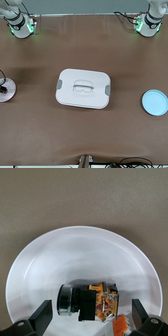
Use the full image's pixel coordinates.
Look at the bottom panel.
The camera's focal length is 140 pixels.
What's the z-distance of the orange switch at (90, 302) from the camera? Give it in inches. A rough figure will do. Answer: 6
